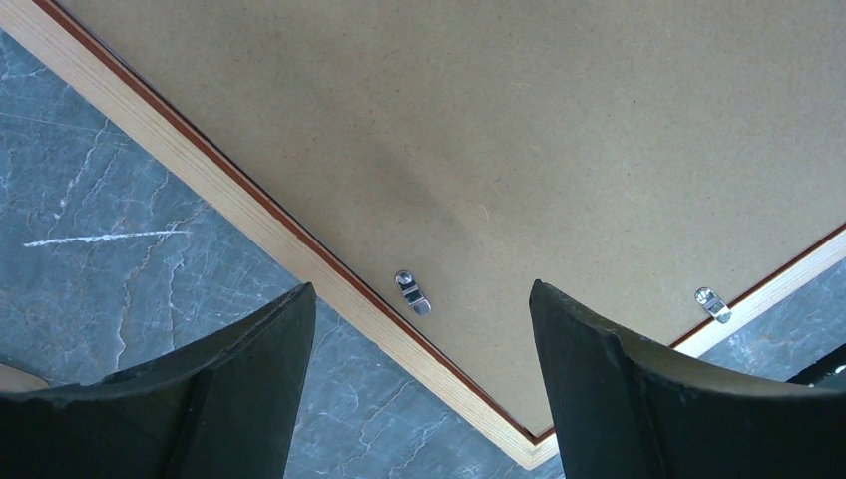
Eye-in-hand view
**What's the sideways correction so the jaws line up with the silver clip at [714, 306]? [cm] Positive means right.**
14.1

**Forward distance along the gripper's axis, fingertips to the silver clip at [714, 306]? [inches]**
1.1

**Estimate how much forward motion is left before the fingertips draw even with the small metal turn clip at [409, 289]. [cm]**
2.5

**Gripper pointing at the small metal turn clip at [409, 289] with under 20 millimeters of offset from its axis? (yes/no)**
no

